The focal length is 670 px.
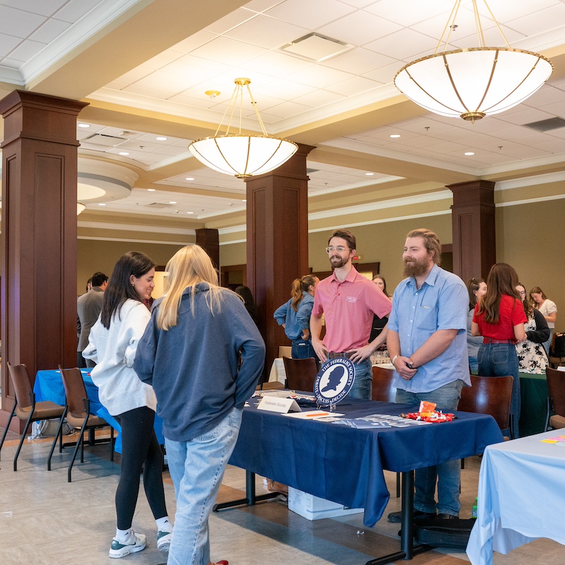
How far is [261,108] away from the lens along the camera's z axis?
802cm

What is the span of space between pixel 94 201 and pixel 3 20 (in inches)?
329

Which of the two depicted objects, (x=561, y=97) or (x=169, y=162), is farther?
(x=169, y=162)

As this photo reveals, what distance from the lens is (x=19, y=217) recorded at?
6844mm

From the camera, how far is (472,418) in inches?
131

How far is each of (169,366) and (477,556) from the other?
1390 millimetres

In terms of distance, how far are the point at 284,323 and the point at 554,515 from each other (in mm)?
5626

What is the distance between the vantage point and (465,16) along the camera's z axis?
562 cm

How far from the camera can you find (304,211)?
30.7ft

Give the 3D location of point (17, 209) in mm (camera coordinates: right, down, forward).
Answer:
(-2739, -755, 6910)

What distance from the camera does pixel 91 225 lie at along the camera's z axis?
1733cm

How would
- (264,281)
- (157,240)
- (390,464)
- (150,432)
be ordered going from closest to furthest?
(390,464) → (150,432) → (264,281) → (157,240)

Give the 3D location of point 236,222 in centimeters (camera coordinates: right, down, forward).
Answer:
(-119, -155, 1722)

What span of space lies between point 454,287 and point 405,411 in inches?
29.1

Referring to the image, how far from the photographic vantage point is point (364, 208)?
14.7 meters

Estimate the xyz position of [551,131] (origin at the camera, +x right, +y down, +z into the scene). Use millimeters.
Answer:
(3574, -2015, 8898)

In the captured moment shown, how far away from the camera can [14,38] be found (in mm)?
5934

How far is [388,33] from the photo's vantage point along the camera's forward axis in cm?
594

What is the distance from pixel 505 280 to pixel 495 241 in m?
7.02

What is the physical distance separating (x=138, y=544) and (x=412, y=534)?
1.44 metres

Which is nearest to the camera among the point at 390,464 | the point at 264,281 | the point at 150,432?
the point at 390,464

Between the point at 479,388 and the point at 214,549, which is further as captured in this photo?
the point at 479,388

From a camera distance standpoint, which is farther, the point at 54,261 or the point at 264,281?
the point at 264,281
